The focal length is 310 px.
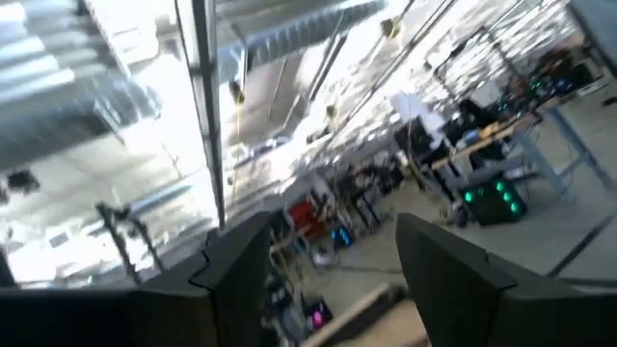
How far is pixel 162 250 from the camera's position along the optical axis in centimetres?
458.3

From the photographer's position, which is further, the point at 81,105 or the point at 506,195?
the point at 506,195

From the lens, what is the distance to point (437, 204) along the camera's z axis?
15.916 feet

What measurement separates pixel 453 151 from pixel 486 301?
3.967 meters

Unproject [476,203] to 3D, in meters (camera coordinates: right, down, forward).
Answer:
(1.871, 0.355, 3.433)

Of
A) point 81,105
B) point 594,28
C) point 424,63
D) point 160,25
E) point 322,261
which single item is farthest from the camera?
point 322,261

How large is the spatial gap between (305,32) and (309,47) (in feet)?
0.678

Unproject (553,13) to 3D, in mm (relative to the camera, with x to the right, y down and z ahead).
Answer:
(2904, -1854, 3647)

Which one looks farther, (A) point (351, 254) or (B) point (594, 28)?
(A) point (351, 254)

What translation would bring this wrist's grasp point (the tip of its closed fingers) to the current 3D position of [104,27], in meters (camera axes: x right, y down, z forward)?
(-1.259, -0.908, 1.803)

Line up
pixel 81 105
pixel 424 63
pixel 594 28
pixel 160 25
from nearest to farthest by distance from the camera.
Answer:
pixel 160 25 < pixel 81 105 < pixel 594 28 < pixel 424 63

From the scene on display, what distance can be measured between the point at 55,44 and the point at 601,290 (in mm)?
3390

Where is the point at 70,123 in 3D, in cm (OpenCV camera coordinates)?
(-178.1, -36.0, 233.7)

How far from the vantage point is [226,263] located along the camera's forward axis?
0.224 feet

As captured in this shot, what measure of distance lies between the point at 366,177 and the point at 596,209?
2.930m

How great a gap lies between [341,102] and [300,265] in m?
2.520

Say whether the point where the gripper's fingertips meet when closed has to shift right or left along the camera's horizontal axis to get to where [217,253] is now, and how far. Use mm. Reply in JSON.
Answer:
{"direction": "left", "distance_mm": 31}

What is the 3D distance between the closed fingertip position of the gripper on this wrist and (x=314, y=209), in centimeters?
486.1

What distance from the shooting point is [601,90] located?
4.740 metres

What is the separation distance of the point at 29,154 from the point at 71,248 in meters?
1.866

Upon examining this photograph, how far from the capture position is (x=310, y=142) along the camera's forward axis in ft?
15.740

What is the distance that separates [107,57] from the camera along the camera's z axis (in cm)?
210.8

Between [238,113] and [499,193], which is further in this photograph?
[238,113]

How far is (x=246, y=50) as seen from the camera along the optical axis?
2.747 metres

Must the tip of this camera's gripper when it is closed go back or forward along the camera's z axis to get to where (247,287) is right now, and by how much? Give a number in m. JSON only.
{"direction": "back", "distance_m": 0.031}

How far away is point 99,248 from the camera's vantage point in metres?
3.876

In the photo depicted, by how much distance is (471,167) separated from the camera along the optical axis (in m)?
3.556
